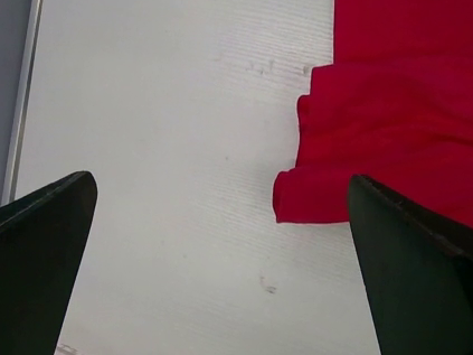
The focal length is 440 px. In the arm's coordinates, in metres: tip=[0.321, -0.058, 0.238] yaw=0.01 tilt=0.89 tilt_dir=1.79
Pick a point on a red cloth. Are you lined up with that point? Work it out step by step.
Red cloth: pixel (456, 95)
Going straight down, the gripper lands at: (299, 147)
Error right in the image ≈ 0.115 m
Error up in the image ≈ 0.040 m
Image right, in the arm's axes = (cos(yaw), sin(yaw)) = (cos(0.01), sin(0.01)) = (1.000, 0.010)
Image up, in the arm's axes = (-sin(yaw), cos(yaw)) = (-0.010, 1.000)
Move = error right × image right + error up × image up = 0.115 × (1.000, 0.010) + 0.040 × (-0.010, 1.000) = (0.115, 0.041) m
Target = tip + move = (0.321, -0.058) + (0.115, 0.041) = (0.436, -0.017) m
Distance to move = √(0.115² + 0.041²) = 0.122 m
Lined up (within 0.02 m)? 0.122 ≥ 0.02, so no
